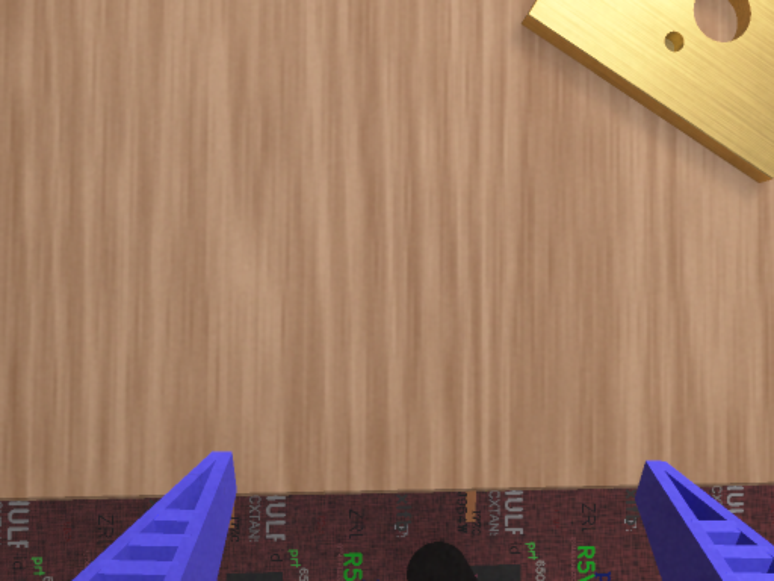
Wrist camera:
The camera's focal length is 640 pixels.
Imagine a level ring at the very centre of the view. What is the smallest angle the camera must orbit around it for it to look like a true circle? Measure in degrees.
6

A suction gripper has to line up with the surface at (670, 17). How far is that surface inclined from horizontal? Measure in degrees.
0

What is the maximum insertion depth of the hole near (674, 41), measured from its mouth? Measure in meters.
0.009

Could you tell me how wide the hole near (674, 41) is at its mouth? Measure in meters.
0.010

